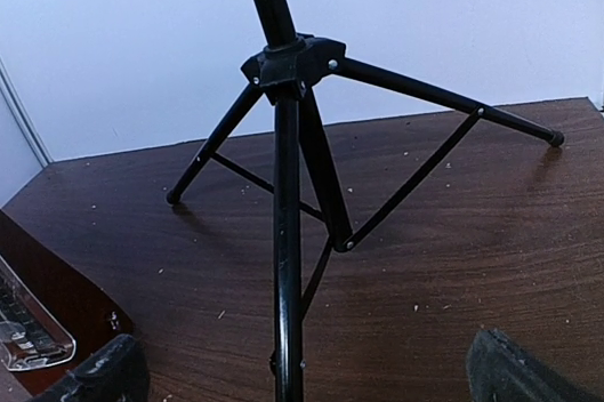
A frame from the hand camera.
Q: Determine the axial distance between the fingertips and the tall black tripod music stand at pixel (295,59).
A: In the pointing direction, the distance still to close between the jaws and the tall black tripod music stand at pixel (295,59) is 6.2 inches.
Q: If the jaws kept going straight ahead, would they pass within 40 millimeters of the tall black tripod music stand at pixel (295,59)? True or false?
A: False.
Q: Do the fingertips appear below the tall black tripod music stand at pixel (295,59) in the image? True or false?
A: True.
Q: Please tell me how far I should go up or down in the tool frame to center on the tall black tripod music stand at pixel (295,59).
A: The gripper's vertical error to the tall black tripod music stand at pixel (295,59), expressed in its own frame, is 2.0 inches up.
